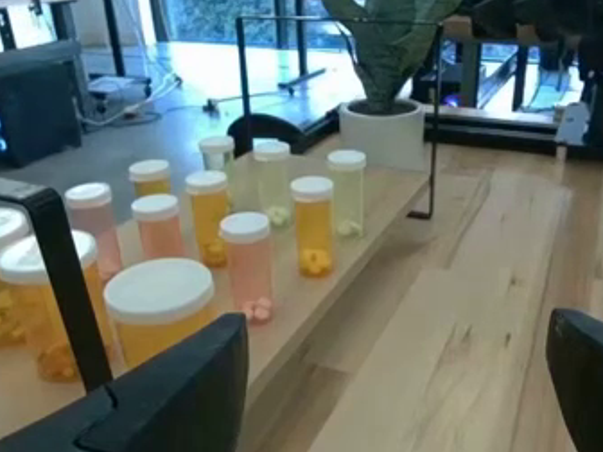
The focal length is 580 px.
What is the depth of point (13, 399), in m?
0.284
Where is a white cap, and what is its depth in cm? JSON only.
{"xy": [162, 291], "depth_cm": 24.8}
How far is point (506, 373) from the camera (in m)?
0.366
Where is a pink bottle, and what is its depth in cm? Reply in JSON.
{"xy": [244, 230], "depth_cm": 30.6}
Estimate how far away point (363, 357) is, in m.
0.384
